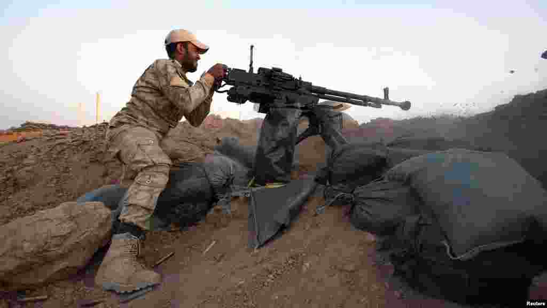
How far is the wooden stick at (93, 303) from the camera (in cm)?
184.9
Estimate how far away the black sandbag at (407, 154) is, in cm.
233.6
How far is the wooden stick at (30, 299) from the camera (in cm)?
189.3
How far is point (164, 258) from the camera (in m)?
2.326
